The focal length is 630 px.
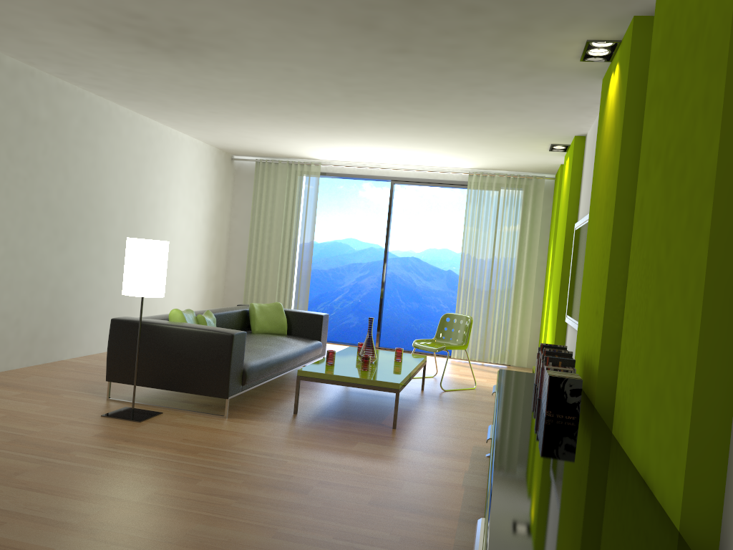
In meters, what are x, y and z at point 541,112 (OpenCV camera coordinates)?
(1.49, -1.38, 5.42)

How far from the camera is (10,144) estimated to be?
17.4ft

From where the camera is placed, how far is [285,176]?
925 centimetres

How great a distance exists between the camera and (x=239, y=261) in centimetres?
956

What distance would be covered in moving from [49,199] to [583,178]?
4967mm

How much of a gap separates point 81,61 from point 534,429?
458 cm

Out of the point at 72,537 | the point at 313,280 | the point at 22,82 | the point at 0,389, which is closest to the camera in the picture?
the point at 72,537

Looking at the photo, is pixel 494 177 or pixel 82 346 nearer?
pixel 82 346

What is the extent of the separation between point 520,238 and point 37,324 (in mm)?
5844

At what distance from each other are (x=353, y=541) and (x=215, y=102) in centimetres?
462

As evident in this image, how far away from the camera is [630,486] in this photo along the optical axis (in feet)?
6.75

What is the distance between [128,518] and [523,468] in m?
1.77

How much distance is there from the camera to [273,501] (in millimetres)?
3150

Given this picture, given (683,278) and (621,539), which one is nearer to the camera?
(621,539)

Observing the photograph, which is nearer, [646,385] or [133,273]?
[646,385]

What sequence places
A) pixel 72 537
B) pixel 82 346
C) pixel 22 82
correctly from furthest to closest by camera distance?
pixel 82 346 > pixel 22 82 > pixel 72 537

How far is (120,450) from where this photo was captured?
12.2 ft

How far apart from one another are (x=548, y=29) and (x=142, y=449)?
3386 millimetres

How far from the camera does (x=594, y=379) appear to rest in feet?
11.3

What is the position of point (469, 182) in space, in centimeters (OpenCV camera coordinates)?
(142, -127, 873)

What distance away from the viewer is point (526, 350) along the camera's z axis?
335 inches

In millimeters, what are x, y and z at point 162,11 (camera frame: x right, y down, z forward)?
(-1243, -1610, 3874)

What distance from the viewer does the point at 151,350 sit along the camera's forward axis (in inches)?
186
